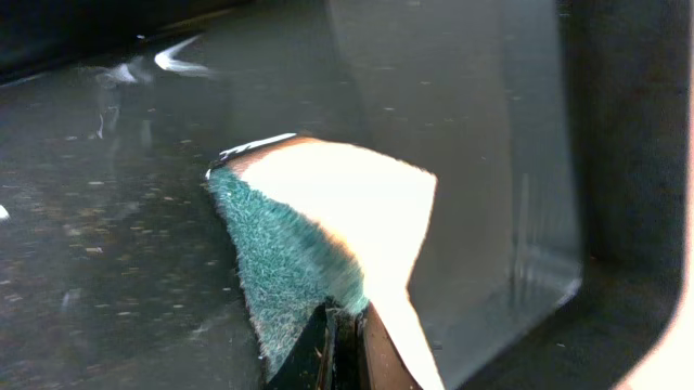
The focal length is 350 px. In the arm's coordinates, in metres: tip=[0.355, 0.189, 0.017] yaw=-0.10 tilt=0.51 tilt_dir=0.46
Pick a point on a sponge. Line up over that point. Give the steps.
Sponge: at (327, 217)
Where the gripper would land: (311, 281)
Offset right in the picture ≈ 0.002 m
Offset up in the picture ≈ 0.024 m
Picture right, in the arm's axes = (cos(yaw), sin(yaw)) = (cos(-0.10), sin(-0.10)) = (0.995, -0.100)
Picture up, in the arm's axes = (-sin(yaw), cos(yaw)) = (0.100, 0.995)
Move = offset right × picture right + offset up × picture up = 0.002 × (0.995, -0.100) + 0.024 × (0.100, 0.995) = (0.004, 0.024) m
New position = tip + move = (0.355, 0.189) + (0.004, 0.024) = (0.359, 0.213) m
Length of the move = √(0.004² + 0.024²) = 0.024 m
Already lined up (within 0.02 m)? 0.024 ≥ 0.02, so no
